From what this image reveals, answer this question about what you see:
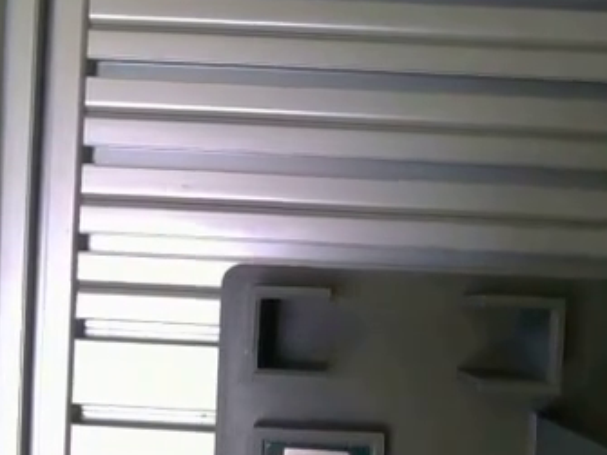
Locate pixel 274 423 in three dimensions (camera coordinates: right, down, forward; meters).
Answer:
(-0.013, 0.088, 0.313)

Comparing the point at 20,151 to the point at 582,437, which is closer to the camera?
the point at 582,437

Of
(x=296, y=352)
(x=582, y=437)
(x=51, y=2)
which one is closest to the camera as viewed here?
(x=582, y=437)

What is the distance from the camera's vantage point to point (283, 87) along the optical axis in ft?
1.099

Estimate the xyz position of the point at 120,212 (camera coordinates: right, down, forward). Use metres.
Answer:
(-0.084, -0.006, 0.329)

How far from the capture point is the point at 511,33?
338 mm

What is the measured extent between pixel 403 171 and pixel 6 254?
185 millimetres

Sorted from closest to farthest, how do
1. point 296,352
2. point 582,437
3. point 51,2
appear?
point 582,437
point 296,352
point 51,2

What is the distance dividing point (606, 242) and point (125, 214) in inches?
8.63

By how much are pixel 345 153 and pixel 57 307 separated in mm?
149

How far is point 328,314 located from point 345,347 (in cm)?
1.6

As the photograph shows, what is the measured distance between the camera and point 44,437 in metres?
0.319

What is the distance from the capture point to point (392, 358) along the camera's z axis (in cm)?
31.8

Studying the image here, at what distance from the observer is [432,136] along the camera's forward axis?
0.334 meters

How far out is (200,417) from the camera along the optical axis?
32.1cm

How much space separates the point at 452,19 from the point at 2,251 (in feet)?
0.754

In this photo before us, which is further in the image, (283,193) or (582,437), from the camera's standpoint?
(283,193)

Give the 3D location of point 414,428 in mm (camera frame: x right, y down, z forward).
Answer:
(50, 90, 315)

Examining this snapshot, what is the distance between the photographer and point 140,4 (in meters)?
0.338

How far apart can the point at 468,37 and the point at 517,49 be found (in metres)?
0.023

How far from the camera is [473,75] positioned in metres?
0.336

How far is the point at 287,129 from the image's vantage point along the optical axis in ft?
1.093
